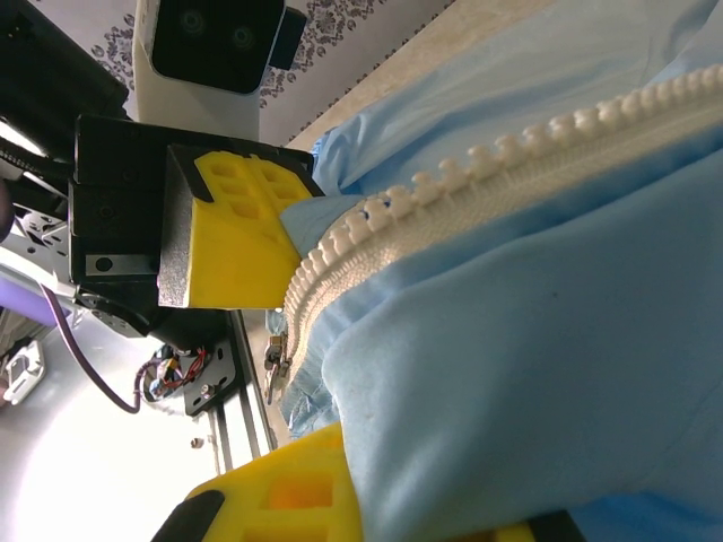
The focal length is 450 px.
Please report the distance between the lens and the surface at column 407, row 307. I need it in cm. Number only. 7
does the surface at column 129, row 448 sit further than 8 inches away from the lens Yes.
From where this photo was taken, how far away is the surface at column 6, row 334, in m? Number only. 0.87
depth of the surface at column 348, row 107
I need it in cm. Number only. 63
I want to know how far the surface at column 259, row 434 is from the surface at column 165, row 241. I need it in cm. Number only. 28
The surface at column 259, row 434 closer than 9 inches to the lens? No.
